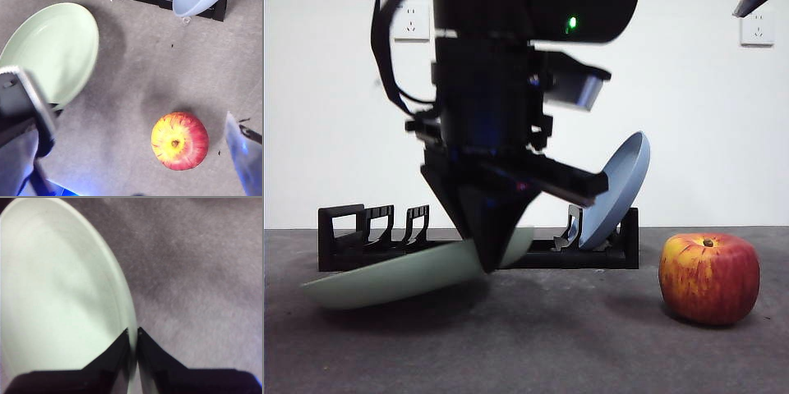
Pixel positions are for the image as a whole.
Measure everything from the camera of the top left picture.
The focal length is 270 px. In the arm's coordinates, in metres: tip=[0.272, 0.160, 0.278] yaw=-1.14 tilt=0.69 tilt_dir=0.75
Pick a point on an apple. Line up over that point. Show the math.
Apple: pixel (179, 141)
Where the gripper would land: (175, 141)
Error right in the picture ≈ 0.004 m
Error up in the picture ≈ 0.000 m
Picture right, in the arm's axes = (cos(yaw), sin(yaw)) = (cos(-1.14), sin(-1.14)) = (0.418, -0.909)
Picture up, in the arm's axes = (-sin(yaw), cos(yaw)) = (0.909, 0.418)
Move = error right * picture right + error up * picture up = 0.004 * (0.418, -0.909) + 0.000 * (0.909, 0.418) = (0.002, -0.004) m
New position = tip + move = (0.272, 0.160) + (0.002, -0.004) = (0.274, 0.156) m
Distance to move = sqrt(0.002^2 + (-0.004)^2) = 0.004 m
Lined up before the move (within 0.02 m)? 0.004 < 0.02, so yes
